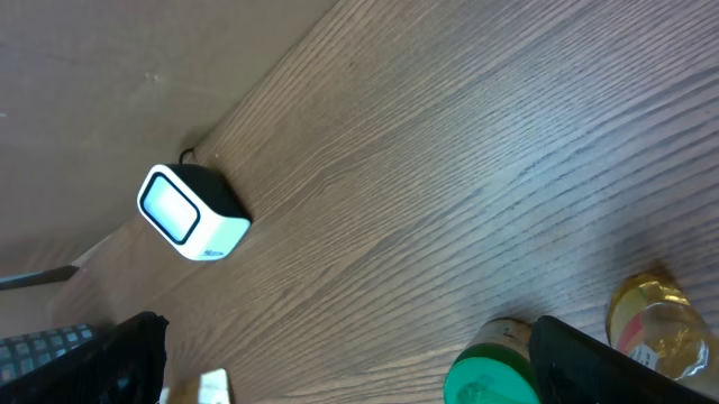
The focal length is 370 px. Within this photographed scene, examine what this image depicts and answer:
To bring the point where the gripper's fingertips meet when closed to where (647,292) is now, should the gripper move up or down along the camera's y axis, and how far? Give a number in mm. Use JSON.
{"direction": "down", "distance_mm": 27}

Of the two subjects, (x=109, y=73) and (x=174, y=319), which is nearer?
(x=109, y=73)

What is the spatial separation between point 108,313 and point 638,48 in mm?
912

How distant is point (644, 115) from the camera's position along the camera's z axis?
25.7cm

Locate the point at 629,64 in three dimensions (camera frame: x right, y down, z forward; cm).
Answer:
(19.7, -9.8, 26.0)

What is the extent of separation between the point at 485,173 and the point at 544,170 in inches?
1.82

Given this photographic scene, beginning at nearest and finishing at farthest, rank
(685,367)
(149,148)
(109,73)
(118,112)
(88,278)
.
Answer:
(685,367) < (109,73) < (118,112) < (149,148) < (88,278)

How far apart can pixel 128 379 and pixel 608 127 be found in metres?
0.32

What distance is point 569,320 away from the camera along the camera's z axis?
0.945ft

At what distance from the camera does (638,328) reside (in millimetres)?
208

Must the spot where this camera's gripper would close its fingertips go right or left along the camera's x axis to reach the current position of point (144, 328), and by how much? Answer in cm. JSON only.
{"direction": "left", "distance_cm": 5.0}

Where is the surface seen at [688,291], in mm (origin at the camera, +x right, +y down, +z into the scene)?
(228, 62, 248)

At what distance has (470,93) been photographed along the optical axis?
32.3 centimetres

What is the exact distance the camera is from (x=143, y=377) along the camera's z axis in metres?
0.09

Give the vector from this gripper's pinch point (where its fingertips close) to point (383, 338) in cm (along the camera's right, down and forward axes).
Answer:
(2.9, 11.0, 28.7)

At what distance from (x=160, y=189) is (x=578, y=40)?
0.46 meters

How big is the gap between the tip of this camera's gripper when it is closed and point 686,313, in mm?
230

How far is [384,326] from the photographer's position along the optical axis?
381 mm

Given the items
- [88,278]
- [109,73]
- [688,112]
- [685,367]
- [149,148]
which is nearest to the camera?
[685,367]

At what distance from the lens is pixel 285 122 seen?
44.4 centimetres

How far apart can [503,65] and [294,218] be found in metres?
0.28

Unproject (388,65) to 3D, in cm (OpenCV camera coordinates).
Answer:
(3.2, -13.6, 36.6)

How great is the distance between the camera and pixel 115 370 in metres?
0.07

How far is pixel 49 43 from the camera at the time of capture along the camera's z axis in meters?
0.31

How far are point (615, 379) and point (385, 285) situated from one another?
0.32 m

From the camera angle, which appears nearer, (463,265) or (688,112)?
(688,112)

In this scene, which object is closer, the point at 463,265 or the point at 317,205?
the point at 463,265
